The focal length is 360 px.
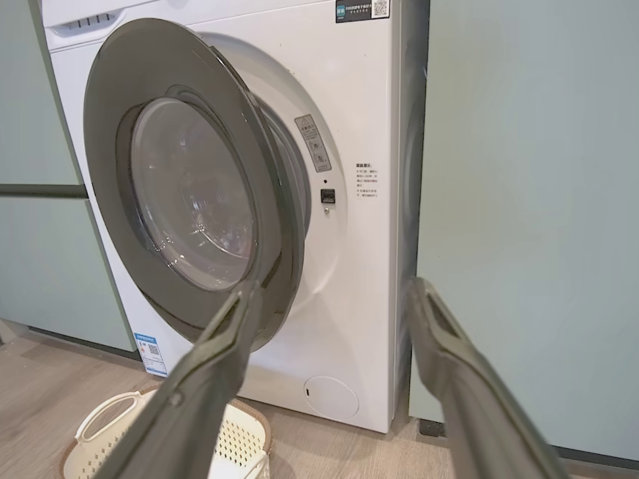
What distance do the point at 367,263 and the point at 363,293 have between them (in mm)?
55

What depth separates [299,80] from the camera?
0.47m

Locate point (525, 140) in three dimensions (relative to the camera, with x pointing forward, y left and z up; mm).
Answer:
(414, -248, 119)

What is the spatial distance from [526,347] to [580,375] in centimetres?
8.8

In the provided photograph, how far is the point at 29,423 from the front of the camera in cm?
80.6

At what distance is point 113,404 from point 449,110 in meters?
0.72

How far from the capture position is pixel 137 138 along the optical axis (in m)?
0.59

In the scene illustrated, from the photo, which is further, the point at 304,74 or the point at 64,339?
the point at 64,339

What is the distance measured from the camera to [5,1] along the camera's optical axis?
59.3cm

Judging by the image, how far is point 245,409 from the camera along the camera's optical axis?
59.7cm

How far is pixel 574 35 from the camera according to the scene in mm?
362

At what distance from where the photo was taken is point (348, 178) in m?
0.50

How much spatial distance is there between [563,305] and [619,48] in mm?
319

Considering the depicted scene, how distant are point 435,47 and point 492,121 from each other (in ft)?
0.37

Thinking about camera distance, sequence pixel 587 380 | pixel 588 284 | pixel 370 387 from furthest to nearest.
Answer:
pixel 370 387 → pixel 587 380 → pixel 588 284

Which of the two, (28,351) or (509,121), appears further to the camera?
(28,351)

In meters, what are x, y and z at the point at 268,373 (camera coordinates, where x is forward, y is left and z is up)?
(0.722, 0.101, -0.270)

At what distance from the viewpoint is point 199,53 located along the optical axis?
1.345ft

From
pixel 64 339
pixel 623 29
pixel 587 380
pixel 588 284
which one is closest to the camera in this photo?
pixel 623 29

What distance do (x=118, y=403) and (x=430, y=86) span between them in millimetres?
715

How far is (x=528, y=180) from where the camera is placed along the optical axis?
43.0 centimetres

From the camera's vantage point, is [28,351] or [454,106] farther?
[28,351]

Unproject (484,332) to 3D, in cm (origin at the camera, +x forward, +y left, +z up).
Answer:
(52.7, -24.8, -14.0)
